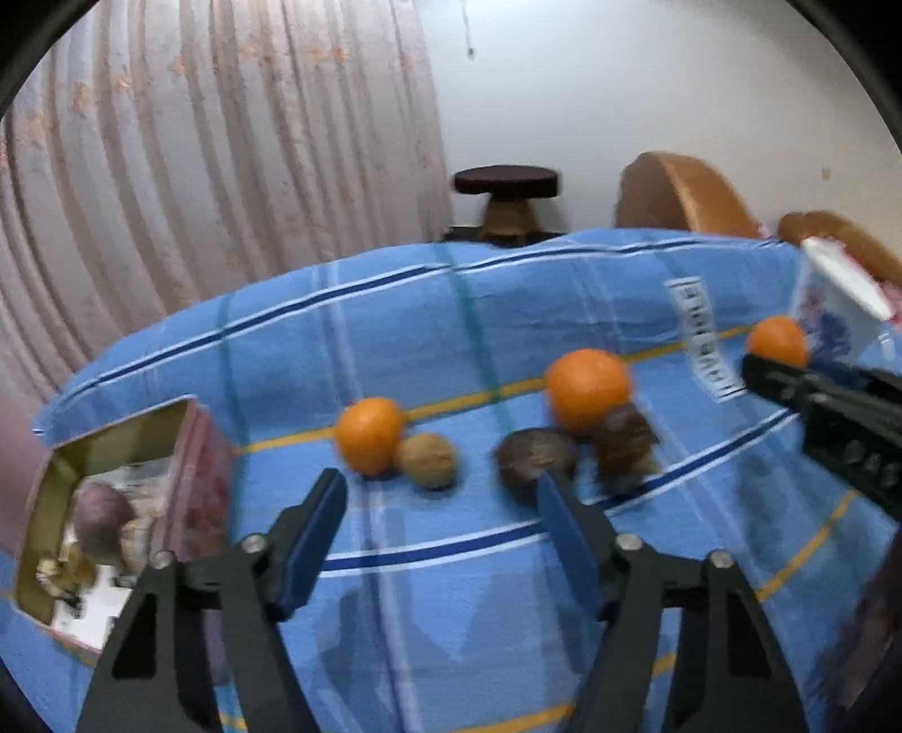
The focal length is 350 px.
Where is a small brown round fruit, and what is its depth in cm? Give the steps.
Pixel: (426, 460)
Edge pixels: (398, 461), (458, 461)
Apparent size = 458 - 398 = 60 px
Actual size ≈ 2.7 cm
Distance = focal length · actual size / apparent size = 350 · 2.7 / 60 = 15.8 cm
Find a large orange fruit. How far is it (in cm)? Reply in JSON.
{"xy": [587, 389], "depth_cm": 15.1}
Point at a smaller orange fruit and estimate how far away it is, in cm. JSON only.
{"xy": [370, 435], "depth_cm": 15.3}
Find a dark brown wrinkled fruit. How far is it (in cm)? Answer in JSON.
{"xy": [533, 455], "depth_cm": 13.6}
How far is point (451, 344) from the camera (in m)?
0.187
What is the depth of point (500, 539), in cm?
13.5
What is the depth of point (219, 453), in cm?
16.2
